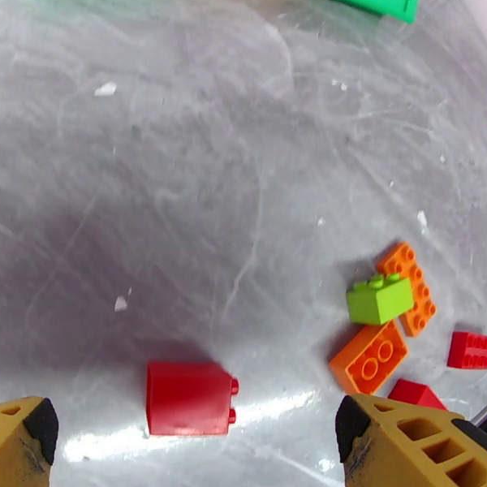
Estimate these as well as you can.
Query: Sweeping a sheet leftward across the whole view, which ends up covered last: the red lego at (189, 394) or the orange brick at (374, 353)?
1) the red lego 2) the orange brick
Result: 1
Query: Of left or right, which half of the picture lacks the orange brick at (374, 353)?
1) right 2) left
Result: 2
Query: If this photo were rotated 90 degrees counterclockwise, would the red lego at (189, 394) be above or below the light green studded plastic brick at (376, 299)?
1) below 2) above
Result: 1
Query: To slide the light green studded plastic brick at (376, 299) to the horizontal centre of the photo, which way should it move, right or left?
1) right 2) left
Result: 2
